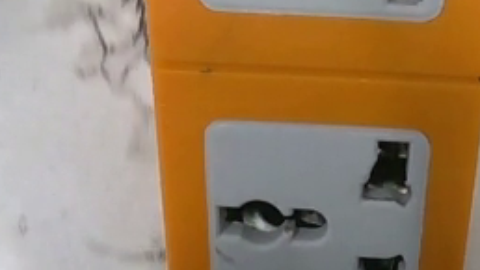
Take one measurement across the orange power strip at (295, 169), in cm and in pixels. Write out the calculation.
True size ≈ 4.7 cm
Endpoints: (162, 169), (475, 169)
Apparent size = 475 - 162 = 313 px
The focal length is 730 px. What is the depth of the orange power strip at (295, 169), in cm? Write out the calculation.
Distance = focal length * true size / apparent size = 730 * 4.7 / 313 = 11.0 cm
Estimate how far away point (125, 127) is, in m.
0.147
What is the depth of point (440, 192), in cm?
11.0
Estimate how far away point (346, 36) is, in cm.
10.0
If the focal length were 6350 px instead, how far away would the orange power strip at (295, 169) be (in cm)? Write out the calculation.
Distance = focal length * true size / apparent size = 6350 * 4.7 / 313 = 95.4 cm
